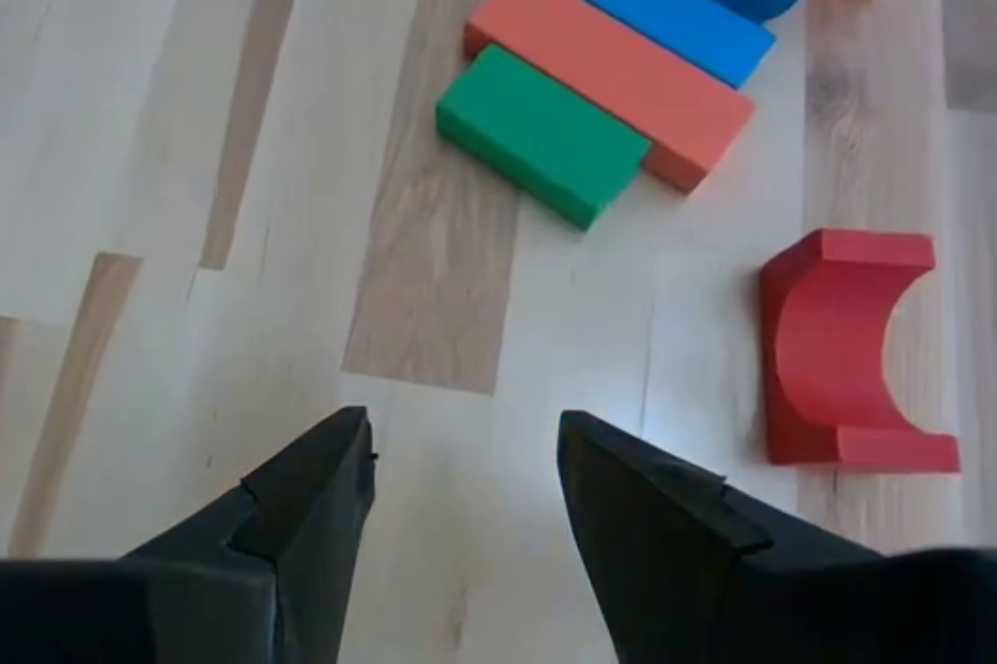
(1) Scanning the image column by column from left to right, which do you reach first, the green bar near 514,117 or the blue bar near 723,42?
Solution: The green bar
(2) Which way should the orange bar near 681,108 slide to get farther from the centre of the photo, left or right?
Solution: Right
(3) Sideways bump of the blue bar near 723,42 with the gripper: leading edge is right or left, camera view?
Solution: Right
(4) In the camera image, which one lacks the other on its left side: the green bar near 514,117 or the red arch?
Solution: The green bar
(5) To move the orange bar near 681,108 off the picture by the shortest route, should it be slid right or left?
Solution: Right
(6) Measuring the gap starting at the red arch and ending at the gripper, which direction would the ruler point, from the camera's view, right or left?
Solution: Left
